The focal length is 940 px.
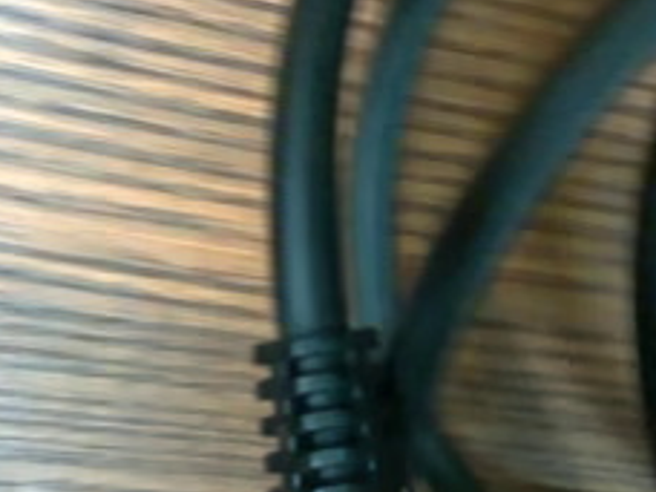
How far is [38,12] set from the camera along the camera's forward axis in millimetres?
99

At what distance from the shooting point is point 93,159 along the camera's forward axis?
0.103 metres

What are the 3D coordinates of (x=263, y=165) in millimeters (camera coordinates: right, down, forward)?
(-6, -9, 103)

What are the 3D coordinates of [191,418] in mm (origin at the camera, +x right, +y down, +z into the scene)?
(-15, 20, 110)

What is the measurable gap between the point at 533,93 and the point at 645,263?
0.95 inches

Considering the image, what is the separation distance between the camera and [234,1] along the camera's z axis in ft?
0.326

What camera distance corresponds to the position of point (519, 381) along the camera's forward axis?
0.110 metres

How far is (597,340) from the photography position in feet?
0.357

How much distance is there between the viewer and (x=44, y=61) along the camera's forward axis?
0.101 m

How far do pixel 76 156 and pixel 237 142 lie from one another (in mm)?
17

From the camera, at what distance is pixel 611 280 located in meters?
0.107

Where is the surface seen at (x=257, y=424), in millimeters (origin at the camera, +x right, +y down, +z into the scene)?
(-8, 21, 110)

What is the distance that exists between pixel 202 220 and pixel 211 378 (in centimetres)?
1.8

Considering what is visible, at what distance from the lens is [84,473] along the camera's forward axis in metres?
0.111

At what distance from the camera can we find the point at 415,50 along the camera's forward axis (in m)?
0.097
